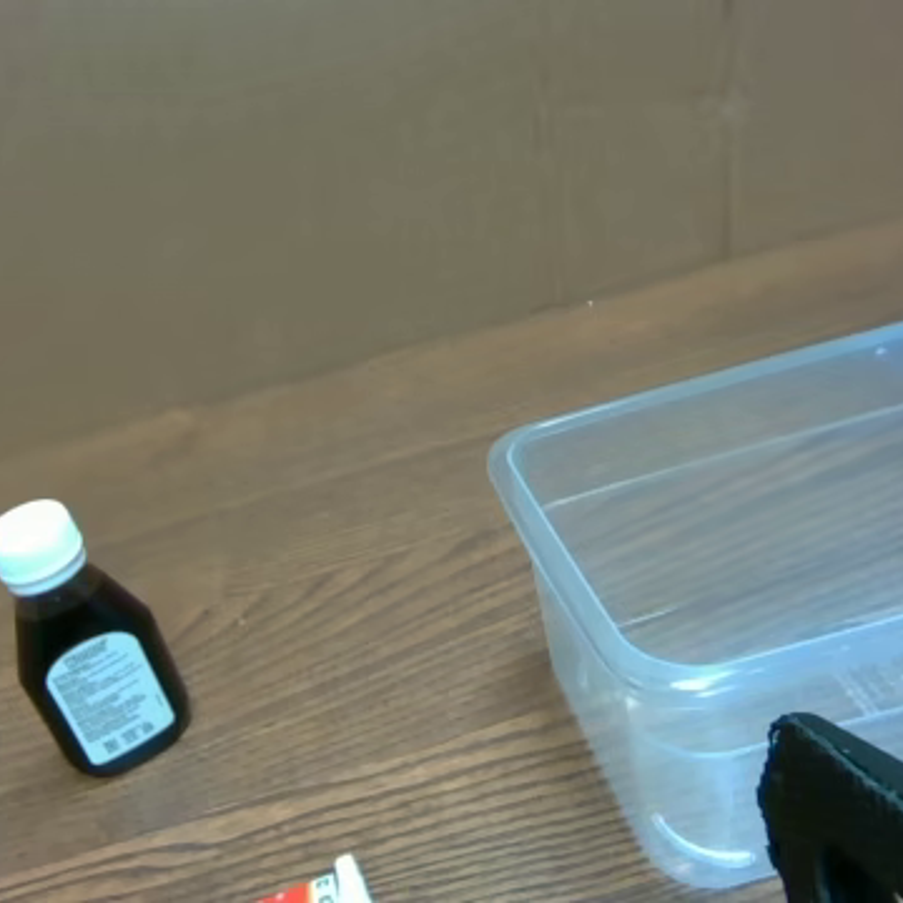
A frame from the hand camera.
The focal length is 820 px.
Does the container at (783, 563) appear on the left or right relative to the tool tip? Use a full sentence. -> With the gripper as reference, the container at (783, 563) sits to the right.
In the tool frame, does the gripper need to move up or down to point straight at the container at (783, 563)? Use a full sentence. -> In the gripper frame, the vertical direction toward the container at (783, 563) is down.
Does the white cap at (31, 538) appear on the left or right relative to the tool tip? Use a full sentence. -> With the gripper as reference, the white cap at (31, 538) sits to the left.
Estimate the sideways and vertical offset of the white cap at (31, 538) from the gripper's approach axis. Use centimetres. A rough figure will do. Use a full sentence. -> To line the gripper up with the white cap at (31, 538) in its own frame, it should move 12cm to the left and 7cm down.
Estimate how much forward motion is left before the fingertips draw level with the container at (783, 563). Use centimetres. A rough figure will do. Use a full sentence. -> The approach depth from the fingertips to the container at (783, 563) is about 21cm.
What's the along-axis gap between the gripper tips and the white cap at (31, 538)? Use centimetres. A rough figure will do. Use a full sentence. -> The approach depth from the fingertips to the white cap at (31, 538) is about 16cm.
